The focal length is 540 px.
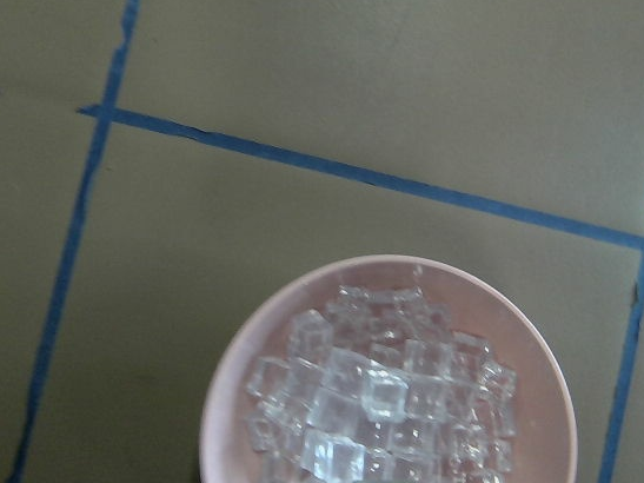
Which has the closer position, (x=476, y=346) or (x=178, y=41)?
(x=476, y=346)

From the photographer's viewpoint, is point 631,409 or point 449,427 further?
point 631,409

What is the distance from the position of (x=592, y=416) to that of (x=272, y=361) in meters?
0.239

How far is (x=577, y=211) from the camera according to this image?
396 millimetres

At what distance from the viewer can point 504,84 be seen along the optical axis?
15.77 inches

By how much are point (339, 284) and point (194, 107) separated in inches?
6.70

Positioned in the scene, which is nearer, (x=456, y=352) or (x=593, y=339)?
(x=456, y=352)

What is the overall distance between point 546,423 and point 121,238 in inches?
11.77

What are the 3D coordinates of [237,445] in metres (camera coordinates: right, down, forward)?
(-0.052, 0.125, 0.331)

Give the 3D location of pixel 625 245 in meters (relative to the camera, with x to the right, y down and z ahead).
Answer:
(0.225, 0.003, 0.396)

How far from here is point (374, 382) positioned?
0.321 m

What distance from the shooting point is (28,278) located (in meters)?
0.379

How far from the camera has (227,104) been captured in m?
0.392

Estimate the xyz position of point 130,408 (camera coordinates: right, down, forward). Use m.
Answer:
(-0.132, 0.115, 0.376)

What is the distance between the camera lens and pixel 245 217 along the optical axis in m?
0.387

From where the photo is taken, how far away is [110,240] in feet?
1.256

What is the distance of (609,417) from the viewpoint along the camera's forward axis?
1.272 feet

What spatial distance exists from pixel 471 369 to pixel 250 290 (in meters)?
0.159

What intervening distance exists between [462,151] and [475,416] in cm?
18.6

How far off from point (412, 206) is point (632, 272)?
0.171 metres

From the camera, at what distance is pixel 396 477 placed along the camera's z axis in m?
0.321
